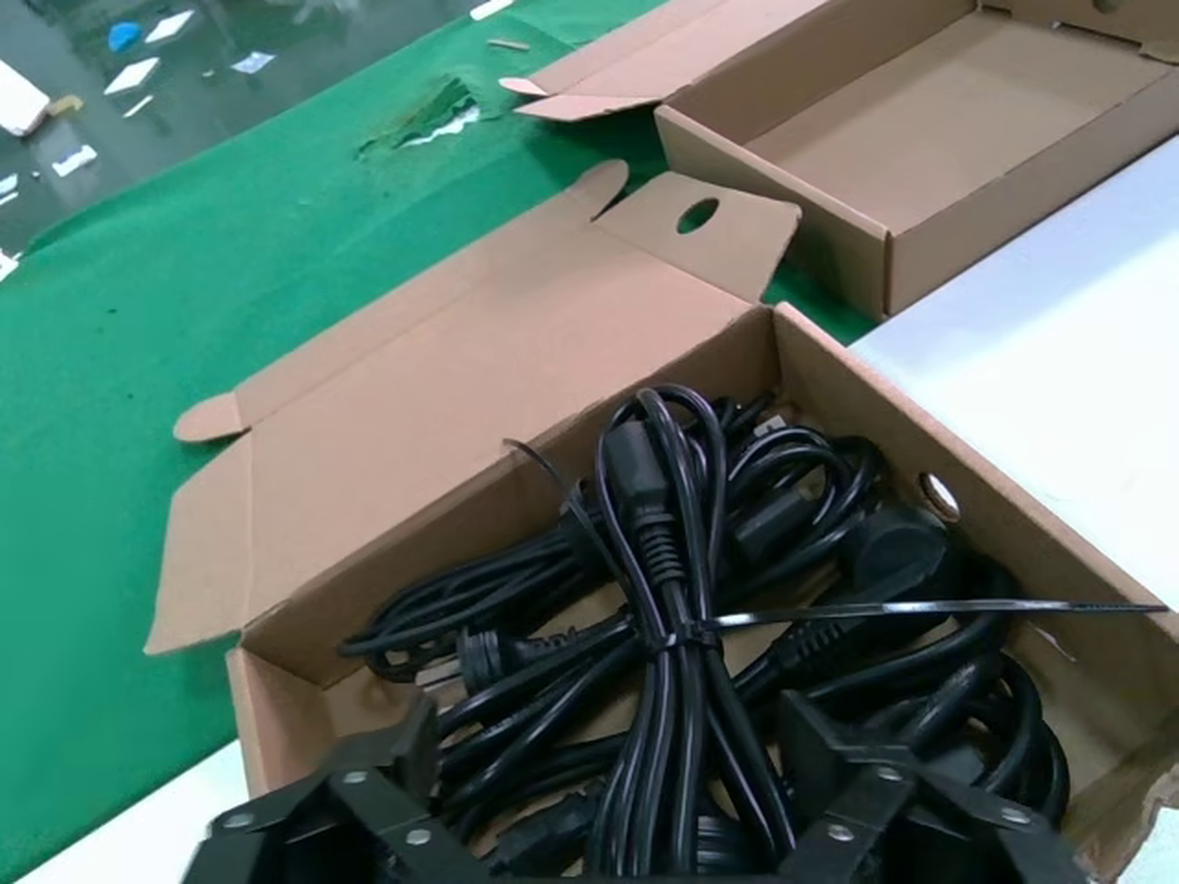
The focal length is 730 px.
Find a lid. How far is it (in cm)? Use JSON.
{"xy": [374, 422], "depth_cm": 34.4}
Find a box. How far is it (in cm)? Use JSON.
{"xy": [371, 474], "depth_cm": 31.1}
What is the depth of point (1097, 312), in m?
0.30
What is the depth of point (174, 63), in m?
3.40
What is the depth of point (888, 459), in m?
0.26
